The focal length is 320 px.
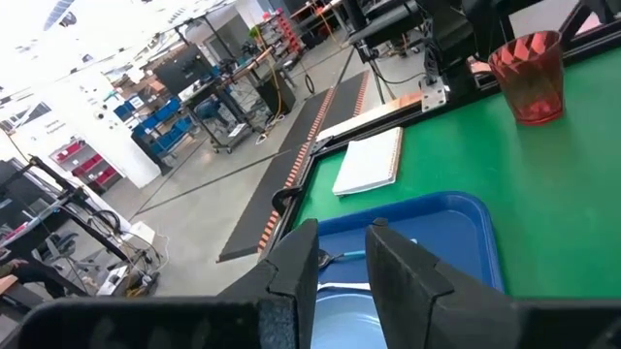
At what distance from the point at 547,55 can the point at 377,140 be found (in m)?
0.343

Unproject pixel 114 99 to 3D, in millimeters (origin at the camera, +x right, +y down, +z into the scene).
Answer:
(-3187, -1267, 5010)

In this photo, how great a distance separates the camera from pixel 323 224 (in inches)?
22.39

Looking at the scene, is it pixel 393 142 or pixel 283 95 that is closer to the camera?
pixel 393 142

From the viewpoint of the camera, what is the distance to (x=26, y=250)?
259.9 centimetres

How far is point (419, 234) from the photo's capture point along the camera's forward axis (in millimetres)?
456

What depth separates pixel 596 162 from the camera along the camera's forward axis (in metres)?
0.392

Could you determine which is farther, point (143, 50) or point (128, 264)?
point (143, 50)

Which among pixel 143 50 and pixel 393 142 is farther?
pixel 143 50

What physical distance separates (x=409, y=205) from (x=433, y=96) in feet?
1.128

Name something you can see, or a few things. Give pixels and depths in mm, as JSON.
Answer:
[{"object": "cup", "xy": [530, 76], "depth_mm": 456}]

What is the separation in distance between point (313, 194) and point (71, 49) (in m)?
5.548

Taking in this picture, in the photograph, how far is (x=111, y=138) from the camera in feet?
16.392

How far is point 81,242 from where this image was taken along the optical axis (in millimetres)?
3617

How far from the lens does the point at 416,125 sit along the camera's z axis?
713 millimetres

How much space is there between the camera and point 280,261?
2.90 inches

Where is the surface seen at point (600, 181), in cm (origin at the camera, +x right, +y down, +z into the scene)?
(34.0, 0.4, 36.8)

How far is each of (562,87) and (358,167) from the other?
0.362 metres
